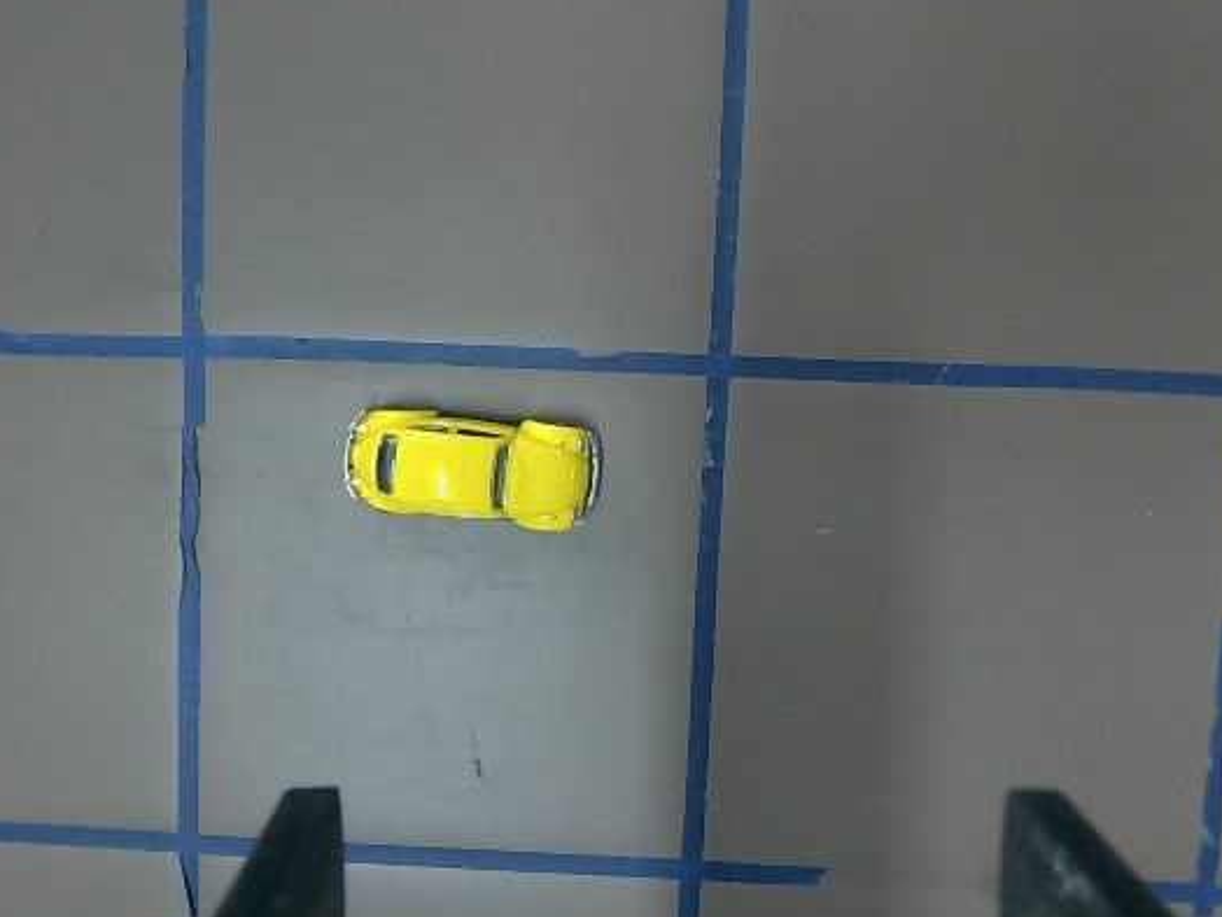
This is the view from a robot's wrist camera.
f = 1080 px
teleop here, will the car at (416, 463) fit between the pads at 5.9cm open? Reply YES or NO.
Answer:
YES
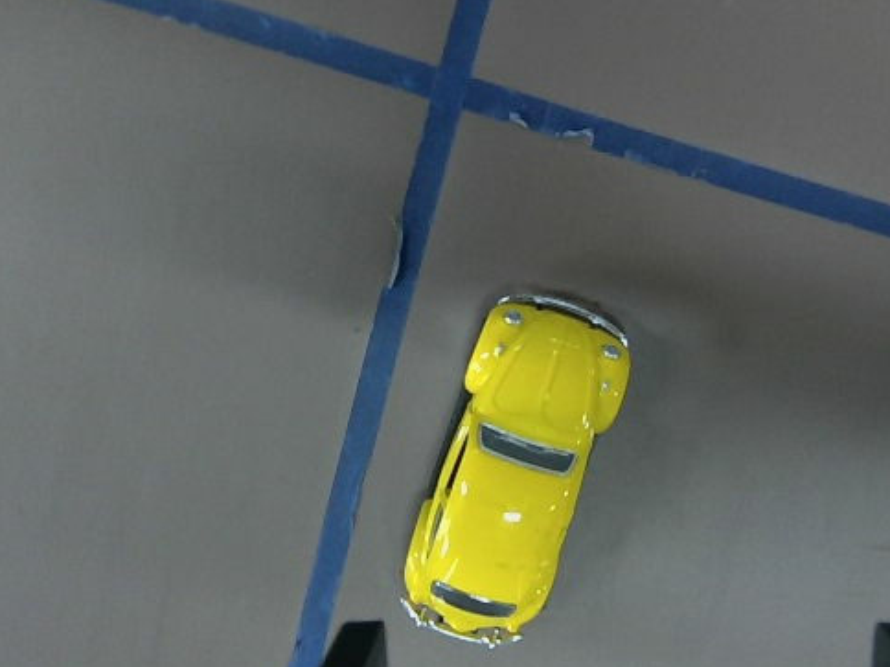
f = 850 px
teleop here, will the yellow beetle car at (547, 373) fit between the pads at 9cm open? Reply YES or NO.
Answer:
YES
